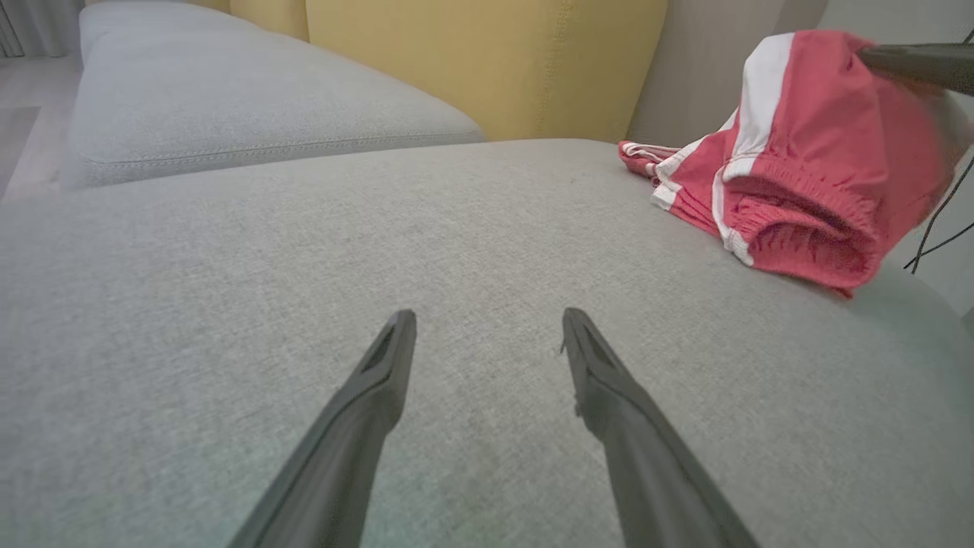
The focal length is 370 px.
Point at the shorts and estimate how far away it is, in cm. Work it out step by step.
Position in the image: (799, 174)
Edges: (728, 250), (867, 40)
Size in pixels = sqrt((867 - 728)^2 + (250 - 40)^2) = 252 px
Physical size ≈ 16.3 cm
Distance from the camera = focal length * physical size / size in pixels = 370 * 16.3 / 252 = 23.9 cm
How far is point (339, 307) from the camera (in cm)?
15.0
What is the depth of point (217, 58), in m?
0.574
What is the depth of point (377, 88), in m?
0.603
